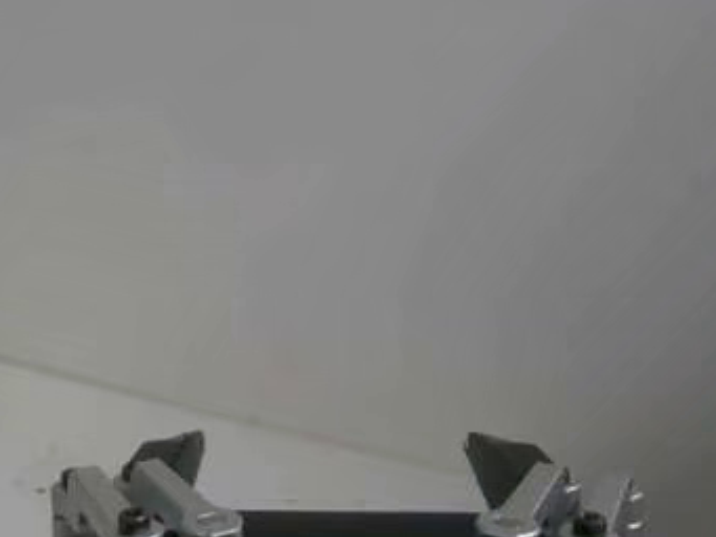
> am i right that the surface at (x=677, y=51) is further from camera than the surface at (x=710, y=517)
1. No 2. Yes
1
> Q: distance between the surface at (x=376, y=263) and the surface at (x=265, y=187)?
1. 10.2 cm 2. 19.4 cm
1
> What is the depth value of the surface at (x=687, y=403)?
1. 105.0 cm 2. 198.5 cm 3. 55.5 cm
3
> Distance of the surface at (x=368, y=282) from the lens?
1. 53.7 cm 2. 89.4 cm
1
> How far is the surface at (x=677, y=51) from the surface at (x=532, y=256)?
1. 16.9 cm 2. 33.2 cm
1
> The surface at (x=376, y=263) — depth?
1. 26.7 cm 2. 13.4 cm 3. 6.7 cm 4. 53.4 cm
4
